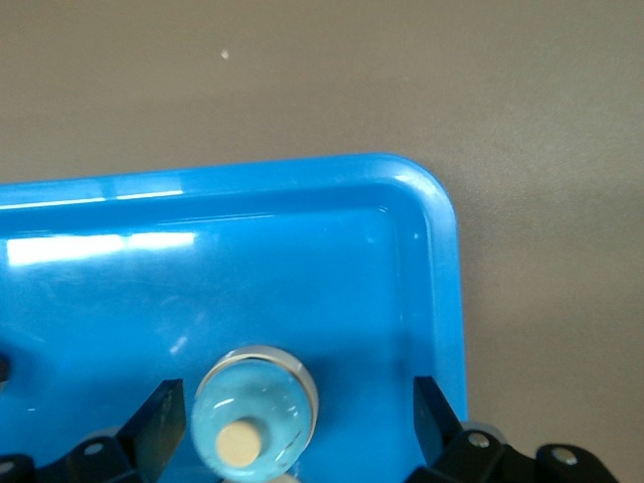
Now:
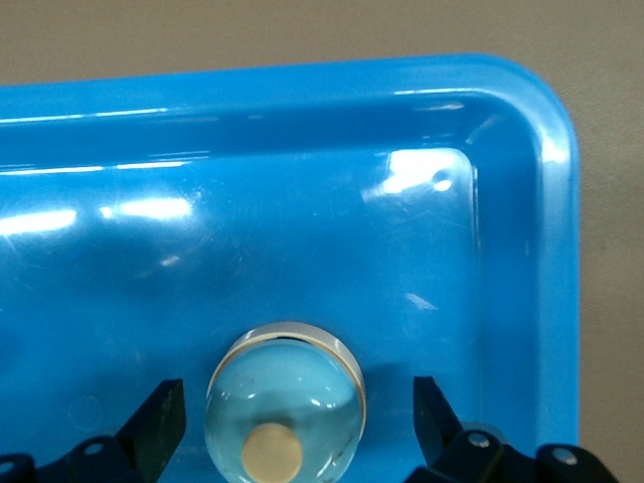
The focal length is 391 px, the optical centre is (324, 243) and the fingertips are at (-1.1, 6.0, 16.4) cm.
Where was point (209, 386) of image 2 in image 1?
[196, 394]
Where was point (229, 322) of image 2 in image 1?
[214, 345]
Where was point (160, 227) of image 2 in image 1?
[161, 275]
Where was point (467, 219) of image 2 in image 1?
[391, 263]
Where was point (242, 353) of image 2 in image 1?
[221, 370]
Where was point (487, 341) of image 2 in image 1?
[408, 354]
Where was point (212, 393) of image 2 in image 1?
[198, 399]
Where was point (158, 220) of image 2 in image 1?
[160, 270]
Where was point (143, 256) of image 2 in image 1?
[149, 296]
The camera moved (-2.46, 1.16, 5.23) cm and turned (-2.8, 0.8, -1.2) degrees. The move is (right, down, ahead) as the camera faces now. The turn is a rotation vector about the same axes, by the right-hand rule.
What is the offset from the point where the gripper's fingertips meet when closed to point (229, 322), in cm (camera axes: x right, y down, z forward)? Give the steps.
Match in image 1: (214, 345)
Lens distortion: small
Without the rotation = (214, 345) rotated by (2.8, -0.8, 1.2) degrees = (207, 323)
Disparity in x = 207 − 229 = -22 px
Pixels from centre = 207 − 324 = -117 px
Depth = (focal length × move right − pixels from centre × move ahead) ÷ disparity = (391 × (-2.46) − (-117) × 5.23) ÷ (-22) = (-961.86 − (-611.91)) ÷ (-22) = -349.95 ÷ (-22) = 15.9 cm
Right of the camera = (x − centre x) × depth ÷ focal length = (229 − 324) × 15.9 ÷ 391 = -3.9 cm
Down from the camera = (y − centre y) × depth ÷ focal length = (322 − 243) × 15.9 ÷ 391 = 3.2 cm
Offset = (right, down, depth) − fingertips = (-3.9, 3.2, 15.9) − (-1.1, 6.0, 16.4) = (-2.8, -2.8, -0.5) cm
Is that point where the fingertips would close? no
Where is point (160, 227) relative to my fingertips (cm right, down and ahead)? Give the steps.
Match in image 1: (161, 275)
Lens distortion: small
Without the rotation = (161, 275) rotated by (2.8, -0.8, 1.2) degrees = (155, 252)
Disparity in y = 252 − 227 = 25 px
Pixels from centre = 252 − 243 = 9 px
Depth = (focal length × move down − pixels from centre × move ahead) ÷ disparity = (391 × 1.16 − 9 × 5.23) ÷ 25 = (453.56 − 47.07) ÷ 25 = 406.49 ÷ 25 = 16.3 cm
Right of the camera = (x − centre x) × depth ÷ focal length = (160 − 324) × 16.3 ÷ 391 = -6.8 cm
Down from the camera = (y − centre y) × depth ÷ focal length = (227 − 243) × 16.3 ÷ 391 = -0.7 cm
Offset = (right, down, depth) − fingertips = (-6.8, -0.7, 16.3) − (-1.1, 6.0, 16.4) = (-5.7, -6.7, -0.1) cm
Is that point where the fingertips would close? no
